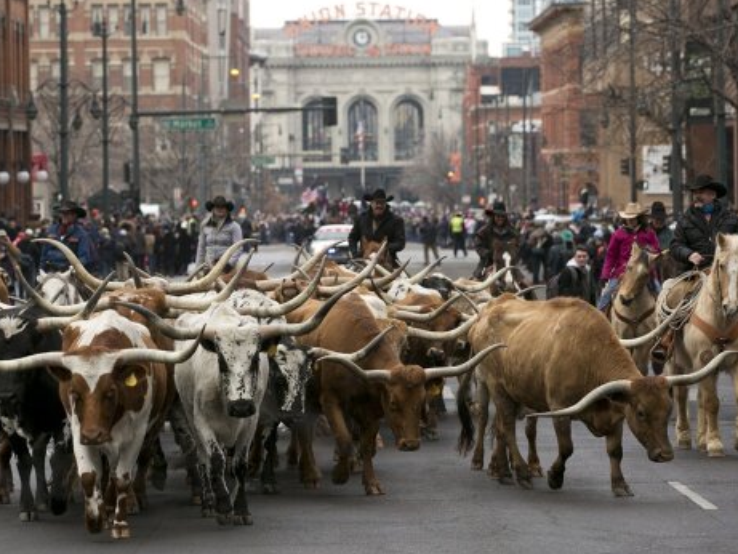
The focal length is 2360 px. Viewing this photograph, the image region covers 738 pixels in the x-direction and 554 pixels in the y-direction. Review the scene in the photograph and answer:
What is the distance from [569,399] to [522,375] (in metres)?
0.61

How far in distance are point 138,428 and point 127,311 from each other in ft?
5.85

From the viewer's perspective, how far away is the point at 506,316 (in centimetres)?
1791

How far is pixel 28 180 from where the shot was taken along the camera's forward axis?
243 feet

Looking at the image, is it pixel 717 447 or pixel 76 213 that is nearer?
pixel 717 447

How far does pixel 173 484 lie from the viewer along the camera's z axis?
17.9 meters

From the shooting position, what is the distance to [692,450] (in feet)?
64.6

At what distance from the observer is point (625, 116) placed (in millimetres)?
66241

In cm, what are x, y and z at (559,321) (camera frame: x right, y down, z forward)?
(137, 32, 1699)

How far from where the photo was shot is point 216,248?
24944 millimetres

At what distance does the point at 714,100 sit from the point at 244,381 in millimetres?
35160

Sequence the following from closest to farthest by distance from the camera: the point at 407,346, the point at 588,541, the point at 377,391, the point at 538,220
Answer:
1. the point at 588,541
2. the point at 377,391
3. the point at 407,346
4. the point at 538,220

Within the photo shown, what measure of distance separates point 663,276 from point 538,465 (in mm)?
7418

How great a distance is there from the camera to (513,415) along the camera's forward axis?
1765cm

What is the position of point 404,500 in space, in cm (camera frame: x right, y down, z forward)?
(25, 156, 1645)

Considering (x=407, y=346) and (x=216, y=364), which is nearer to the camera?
(x=216, y=364)

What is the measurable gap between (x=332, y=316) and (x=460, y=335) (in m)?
1.42

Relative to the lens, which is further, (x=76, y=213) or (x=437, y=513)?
(x=76, y=213)

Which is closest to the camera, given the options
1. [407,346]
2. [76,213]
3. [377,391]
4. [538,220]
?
[377,391]

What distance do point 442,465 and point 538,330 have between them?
80.4 inches

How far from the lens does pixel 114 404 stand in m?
14.5

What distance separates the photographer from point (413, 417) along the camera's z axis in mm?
16454

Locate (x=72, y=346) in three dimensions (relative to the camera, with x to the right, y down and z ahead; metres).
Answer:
(-1.88, 0.44, 14.98)
